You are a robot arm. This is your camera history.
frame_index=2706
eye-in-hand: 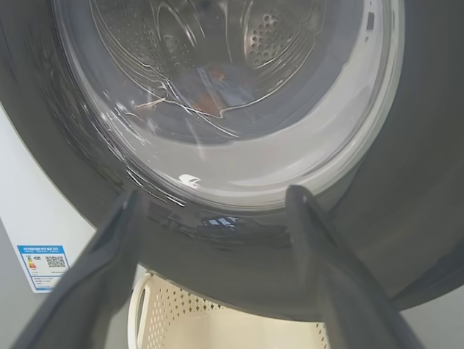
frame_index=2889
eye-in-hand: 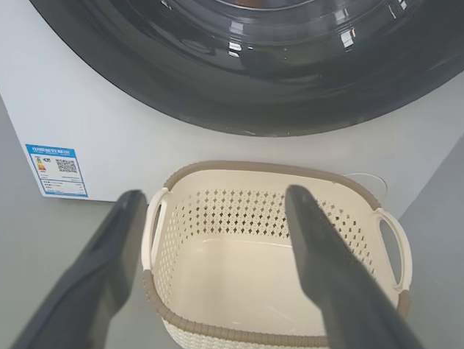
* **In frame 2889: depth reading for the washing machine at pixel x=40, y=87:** 39.0 cm
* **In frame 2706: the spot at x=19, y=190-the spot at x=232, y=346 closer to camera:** the spot at x=19, y=190
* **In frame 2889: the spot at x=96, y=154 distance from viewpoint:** 47.0 cm
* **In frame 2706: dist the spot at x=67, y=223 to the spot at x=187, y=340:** 24.7 cm
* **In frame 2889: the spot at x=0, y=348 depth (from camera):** 41.9 cm
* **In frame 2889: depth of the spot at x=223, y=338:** 33.7 cm
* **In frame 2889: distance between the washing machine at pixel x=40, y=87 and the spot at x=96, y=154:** 11.3 cm
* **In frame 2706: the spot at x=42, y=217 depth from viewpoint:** 47.9 cm
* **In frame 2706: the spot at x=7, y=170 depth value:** 43.0 cm
